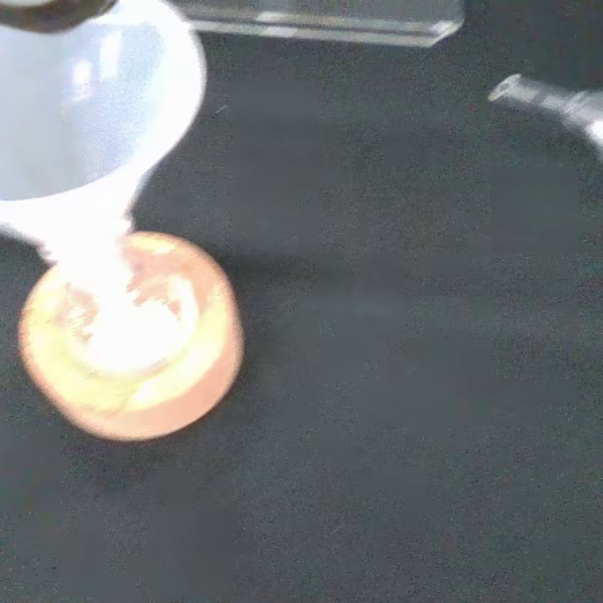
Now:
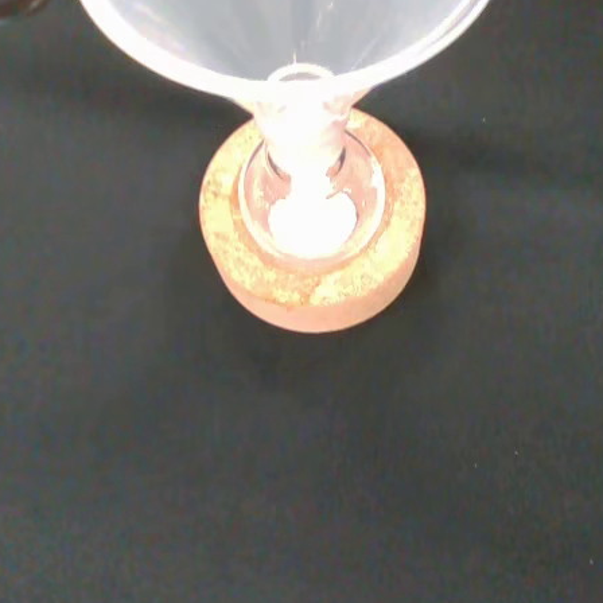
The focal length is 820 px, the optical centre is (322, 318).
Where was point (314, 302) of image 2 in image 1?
[133, 406]
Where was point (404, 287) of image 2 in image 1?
[226, 391]
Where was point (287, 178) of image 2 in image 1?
[90, 296]
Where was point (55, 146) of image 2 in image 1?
out of view
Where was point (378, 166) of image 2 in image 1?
[186, 282]
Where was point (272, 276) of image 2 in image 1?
[92, 386]
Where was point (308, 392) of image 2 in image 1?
[140, 494]
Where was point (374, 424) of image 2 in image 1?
[202, 517]
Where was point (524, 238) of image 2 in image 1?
[330, 337]
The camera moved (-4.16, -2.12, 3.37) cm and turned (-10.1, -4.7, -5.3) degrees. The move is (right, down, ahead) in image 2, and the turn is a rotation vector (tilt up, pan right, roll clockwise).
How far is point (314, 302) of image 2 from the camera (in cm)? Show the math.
In image 1: (133, 406)
Lens distortion: small
Corrected for the turn = (133, 406) rotated by (10.1, 4.7, 5.3) degrees = (202, 246)
Parallax in x = 202 - 314 = -112 px
Pixels from centre = 202 - 322 = -120 px
Depth = (focal length · move right - pixels from centre · move ahead) / parallax = (820 · (-4.16) - (-120) · 3.37) / (-112) = (-3411.2 - (-404.4)) / (-112) = -3006.8 / (-112) = 26.8 cm
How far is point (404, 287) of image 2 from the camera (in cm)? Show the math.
In image 1: (226, 391)
Lens distortion: small
Corrected for the turn = (226, 391) rotated by (10.1, 4.7, 5.3) degrees = (294, 240)
Parallax in x = 294 - 404 = -110 px
Pixels from centre = 294 - 322 = -28 px
Depth = (focal length · move right - pixels from centre · move ahead) / parallax = (820 · (-4.16) - (-28) · 3.37) / (-110) = (-3411.2 - (-94.36)) / (-110) = -3316.84 / (-110) = 30.2 cm
